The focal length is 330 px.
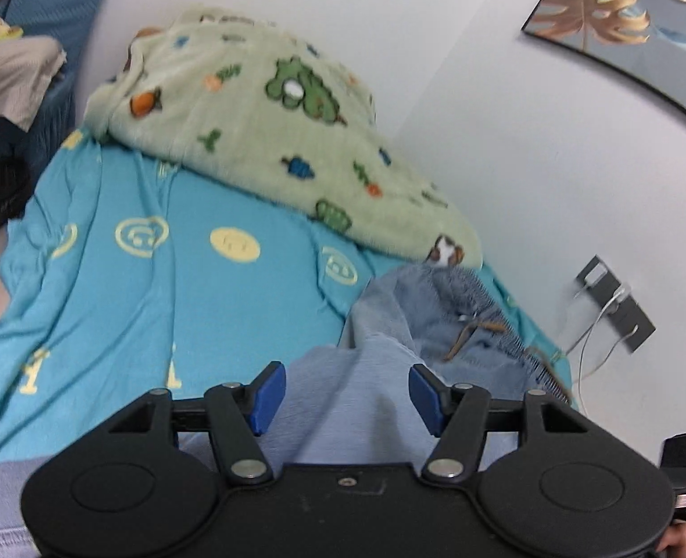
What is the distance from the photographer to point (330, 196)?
0.548 meters

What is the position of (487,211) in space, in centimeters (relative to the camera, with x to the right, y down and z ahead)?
(42.9, -20.5, 91.0)

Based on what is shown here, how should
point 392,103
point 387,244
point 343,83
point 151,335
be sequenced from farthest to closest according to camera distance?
point 392,103
point 343,83
point 387,244
point 151,335

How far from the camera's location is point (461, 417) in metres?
0.079

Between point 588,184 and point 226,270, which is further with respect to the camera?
point 588,184

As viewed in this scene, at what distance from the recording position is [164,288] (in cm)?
28.5

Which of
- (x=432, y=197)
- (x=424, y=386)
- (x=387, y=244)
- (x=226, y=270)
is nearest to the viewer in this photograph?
(x=424, y=386)

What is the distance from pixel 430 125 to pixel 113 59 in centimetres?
111.7

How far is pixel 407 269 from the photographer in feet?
1.637

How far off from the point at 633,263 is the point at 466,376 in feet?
1.856

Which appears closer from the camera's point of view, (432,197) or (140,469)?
(140,469)

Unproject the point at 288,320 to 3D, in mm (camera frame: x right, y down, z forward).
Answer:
(-58, 45, 352)

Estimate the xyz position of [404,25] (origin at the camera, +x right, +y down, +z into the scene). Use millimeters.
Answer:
(213, -905, 916)

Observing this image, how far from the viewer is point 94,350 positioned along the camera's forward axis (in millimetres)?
208

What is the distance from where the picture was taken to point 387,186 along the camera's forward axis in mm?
654

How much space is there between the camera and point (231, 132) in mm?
470

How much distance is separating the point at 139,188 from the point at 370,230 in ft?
1.261

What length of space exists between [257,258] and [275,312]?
0.087m

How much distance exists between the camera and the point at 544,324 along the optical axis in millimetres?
731

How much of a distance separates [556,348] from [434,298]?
364 mm

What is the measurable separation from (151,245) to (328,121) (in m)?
0.415

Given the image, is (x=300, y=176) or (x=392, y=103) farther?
(x=392, y=103)

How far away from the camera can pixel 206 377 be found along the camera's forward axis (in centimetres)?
25.4
